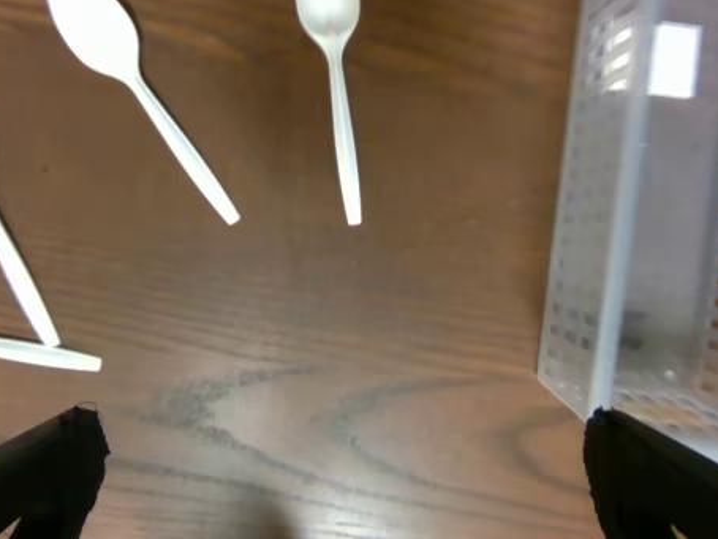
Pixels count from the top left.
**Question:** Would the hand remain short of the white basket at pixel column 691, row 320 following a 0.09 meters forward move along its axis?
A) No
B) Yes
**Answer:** B)

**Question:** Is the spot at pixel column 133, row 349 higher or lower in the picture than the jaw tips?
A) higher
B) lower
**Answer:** A)

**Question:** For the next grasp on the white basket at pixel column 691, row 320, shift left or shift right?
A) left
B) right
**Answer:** B)

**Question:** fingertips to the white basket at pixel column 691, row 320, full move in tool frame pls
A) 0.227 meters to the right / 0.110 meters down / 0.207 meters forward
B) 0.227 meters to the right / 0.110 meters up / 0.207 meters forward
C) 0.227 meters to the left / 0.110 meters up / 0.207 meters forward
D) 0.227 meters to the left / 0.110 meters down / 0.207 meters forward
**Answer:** A)

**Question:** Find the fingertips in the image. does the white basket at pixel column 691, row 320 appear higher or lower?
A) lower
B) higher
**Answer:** B)

